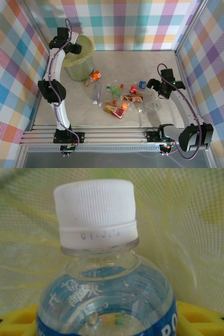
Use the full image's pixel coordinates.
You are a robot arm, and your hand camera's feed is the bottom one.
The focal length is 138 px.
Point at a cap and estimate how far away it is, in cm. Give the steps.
Position in the image: (95, 210)
Endpoints: (92, 180), (100, 247)
Span in pixels = sqrt((100 - 92)^2 + (247 - 180)^2) = 67 px
Real span: about 2.8 cm
Depth = focal length * real span / span in pixels = 138 * 2.8 / 67 = 5.8 cm
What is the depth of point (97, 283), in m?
0.06
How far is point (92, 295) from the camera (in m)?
0.06
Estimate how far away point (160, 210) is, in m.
0.14
